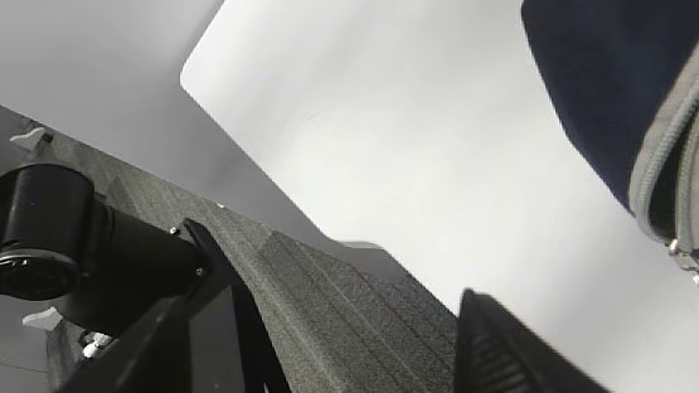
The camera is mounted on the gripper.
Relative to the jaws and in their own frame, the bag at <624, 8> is 9.0 cm right, 5.1 cm up and 8.6 cm forward.
